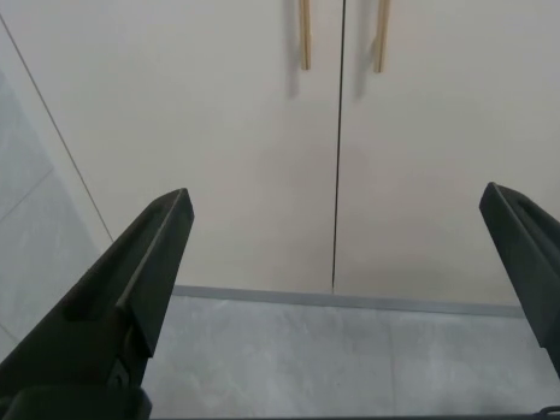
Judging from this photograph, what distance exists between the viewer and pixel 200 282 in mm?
718

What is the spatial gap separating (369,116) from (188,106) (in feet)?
0.709

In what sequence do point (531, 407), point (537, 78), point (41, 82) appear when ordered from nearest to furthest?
point (537, 78), point (41, 82), point (531, 407)

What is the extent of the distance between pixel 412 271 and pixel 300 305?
25.5cm

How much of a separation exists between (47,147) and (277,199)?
1.058 feet

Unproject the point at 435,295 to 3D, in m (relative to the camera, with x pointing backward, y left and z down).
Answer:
(-0.659, -0.272, 0.149)

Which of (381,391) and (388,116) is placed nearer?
(388,116)

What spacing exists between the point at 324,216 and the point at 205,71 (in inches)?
9.98

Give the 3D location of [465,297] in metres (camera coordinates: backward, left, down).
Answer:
(-0.649, -0.322, 0.153)

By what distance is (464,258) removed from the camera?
1.921 feet

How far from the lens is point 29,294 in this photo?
55.0 cm

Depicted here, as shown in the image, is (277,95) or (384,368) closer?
(277,95)

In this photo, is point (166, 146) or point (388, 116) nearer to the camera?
point (388, 116)

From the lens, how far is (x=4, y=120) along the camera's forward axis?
0.498m

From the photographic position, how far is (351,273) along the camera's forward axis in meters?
0.650

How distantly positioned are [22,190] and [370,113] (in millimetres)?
455

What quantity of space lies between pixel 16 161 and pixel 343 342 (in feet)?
1.937

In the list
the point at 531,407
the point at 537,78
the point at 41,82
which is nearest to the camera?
the point at 537,78

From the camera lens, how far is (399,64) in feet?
1.329

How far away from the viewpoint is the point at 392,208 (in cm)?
54.0

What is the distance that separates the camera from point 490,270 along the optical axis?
1.954 feet

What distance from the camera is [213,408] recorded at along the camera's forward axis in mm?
675

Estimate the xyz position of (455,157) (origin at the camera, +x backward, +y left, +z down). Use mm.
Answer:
(-470, -219, -66)
